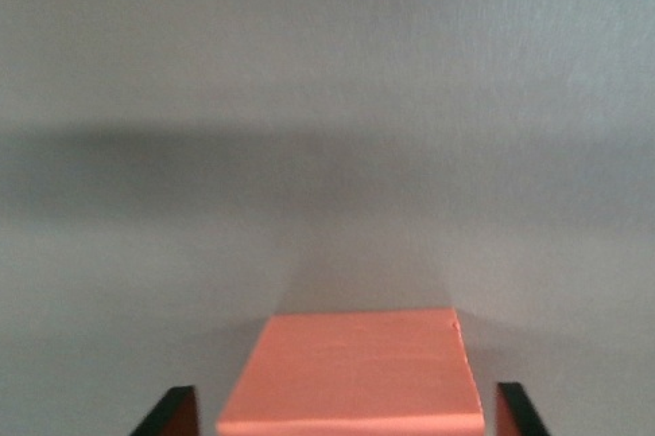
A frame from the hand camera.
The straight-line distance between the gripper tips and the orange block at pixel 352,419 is 4.8 cm.
